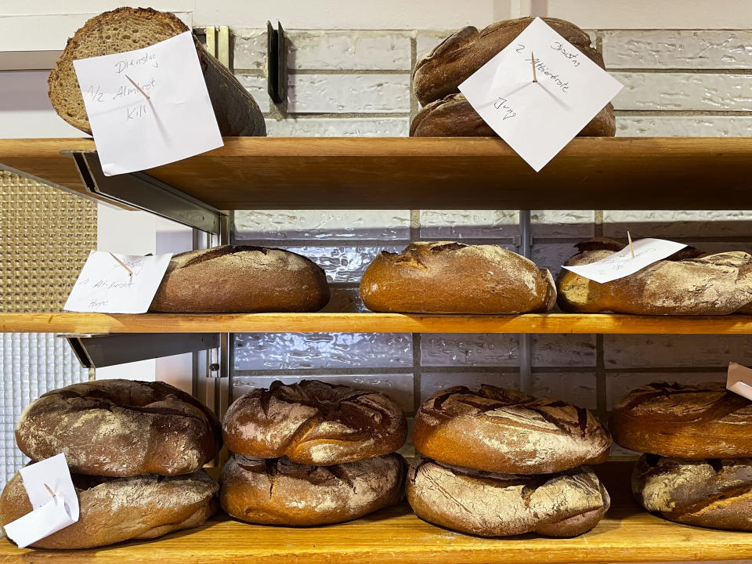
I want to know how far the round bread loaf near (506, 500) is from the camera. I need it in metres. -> Somewhere near 0.805 metres.
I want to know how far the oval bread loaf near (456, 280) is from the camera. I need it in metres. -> Somewhere near 0.793 metres.
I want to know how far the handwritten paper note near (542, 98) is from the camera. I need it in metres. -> Somewhere near 0.772 metres.
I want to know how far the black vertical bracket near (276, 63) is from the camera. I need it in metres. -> Somewhere near 1.077 metres.
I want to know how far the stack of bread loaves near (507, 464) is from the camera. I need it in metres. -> Somewhere near 0.801 metres.
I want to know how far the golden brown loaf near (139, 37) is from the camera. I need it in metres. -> Somewhere near 0.765 metres.
